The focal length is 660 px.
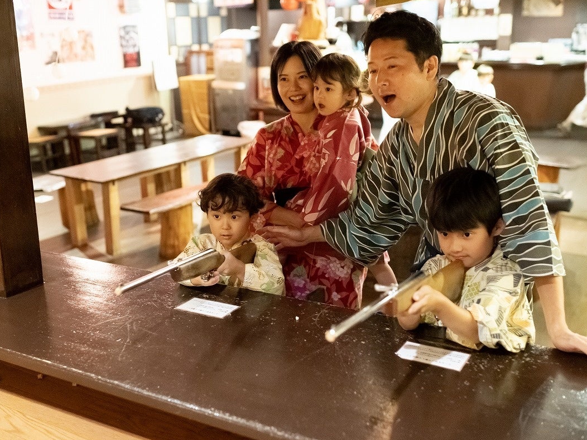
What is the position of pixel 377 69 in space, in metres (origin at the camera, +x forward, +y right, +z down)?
(1.98, 0.25, -0.45)

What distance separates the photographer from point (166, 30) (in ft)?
37.3

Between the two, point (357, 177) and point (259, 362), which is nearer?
point (259, 362)

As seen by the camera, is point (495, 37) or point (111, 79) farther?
point (495, 37)

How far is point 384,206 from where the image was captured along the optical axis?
7.45 feet

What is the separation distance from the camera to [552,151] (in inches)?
356

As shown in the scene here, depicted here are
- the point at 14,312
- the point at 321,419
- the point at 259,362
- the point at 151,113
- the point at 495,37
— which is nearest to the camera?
the point at 321,419

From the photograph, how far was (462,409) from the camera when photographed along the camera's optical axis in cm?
140

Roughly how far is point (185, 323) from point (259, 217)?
953 millimetres

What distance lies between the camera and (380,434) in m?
1.32

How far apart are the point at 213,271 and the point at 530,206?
3.22 ft

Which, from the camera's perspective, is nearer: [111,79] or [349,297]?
[349,297]

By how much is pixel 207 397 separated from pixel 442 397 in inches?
20.5

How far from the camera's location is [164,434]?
184cm

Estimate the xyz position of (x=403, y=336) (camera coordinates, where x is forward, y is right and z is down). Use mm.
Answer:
(1762, 295, 312)

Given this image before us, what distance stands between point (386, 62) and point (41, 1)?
7.89 meters

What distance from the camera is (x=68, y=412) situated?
194 centimetres

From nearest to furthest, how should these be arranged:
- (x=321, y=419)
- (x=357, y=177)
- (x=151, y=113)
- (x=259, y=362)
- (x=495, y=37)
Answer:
(x=321, y=419) < (x=259, y=362) < (x=357, y=177) < (x=151, y=113) < (x=495, y=37)

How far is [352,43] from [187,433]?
996 cm

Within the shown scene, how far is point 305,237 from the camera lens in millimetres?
2543

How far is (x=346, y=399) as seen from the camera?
145 cm

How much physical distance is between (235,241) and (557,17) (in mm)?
12029

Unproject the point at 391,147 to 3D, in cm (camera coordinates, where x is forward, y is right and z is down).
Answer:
(219, 33, -24)
